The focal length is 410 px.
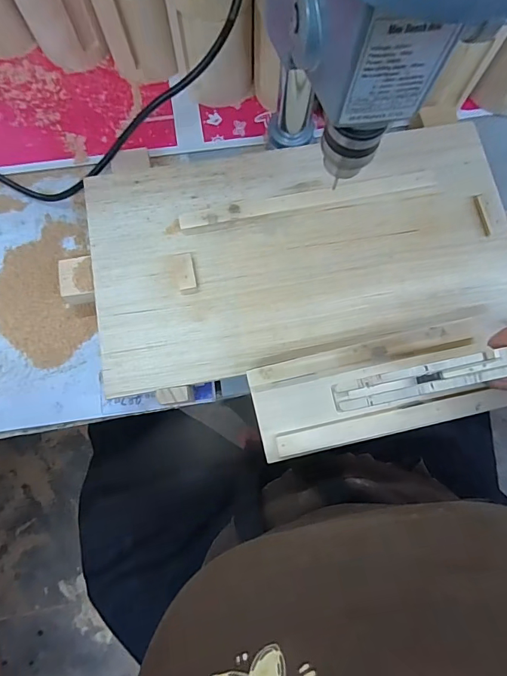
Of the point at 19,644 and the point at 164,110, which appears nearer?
the point at 164,110

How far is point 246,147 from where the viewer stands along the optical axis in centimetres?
43.9

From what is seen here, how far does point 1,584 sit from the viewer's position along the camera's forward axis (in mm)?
959

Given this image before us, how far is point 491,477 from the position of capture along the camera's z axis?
46.5 centimetres

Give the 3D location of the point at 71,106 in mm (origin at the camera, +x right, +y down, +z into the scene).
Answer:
(-195, -249, 447)

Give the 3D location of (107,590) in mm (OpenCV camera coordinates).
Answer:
(-155, 268, 445)

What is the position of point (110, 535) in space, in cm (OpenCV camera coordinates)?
(-15.7, 21.7, 46.0)

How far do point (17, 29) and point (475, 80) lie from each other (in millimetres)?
472

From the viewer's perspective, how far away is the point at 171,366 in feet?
1.16

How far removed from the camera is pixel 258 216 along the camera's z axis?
380 millimetres

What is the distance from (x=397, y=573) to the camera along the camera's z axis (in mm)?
193

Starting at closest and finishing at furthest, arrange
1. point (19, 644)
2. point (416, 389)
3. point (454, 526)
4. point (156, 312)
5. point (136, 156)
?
1. point (454, 526)
2. point (416, 389)
3. point (156, 312)
4. point (136, 156)
5. point (19, 644)

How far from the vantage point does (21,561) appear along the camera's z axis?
97.1 cm

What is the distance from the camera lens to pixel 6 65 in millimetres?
458

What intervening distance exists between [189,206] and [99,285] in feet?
0.36

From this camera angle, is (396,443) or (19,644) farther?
(19,644)

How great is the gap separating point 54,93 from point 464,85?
1.398ft

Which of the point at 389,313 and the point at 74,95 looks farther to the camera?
the point at 74,95

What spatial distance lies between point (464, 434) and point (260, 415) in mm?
248

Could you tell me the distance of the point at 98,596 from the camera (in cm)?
44.8

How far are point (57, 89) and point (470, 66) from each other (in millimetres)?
422

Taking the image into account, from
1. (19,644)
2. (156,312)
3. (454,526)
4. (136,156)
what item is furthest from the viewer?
(19,644)

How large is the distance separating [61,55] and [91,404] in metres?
0.38
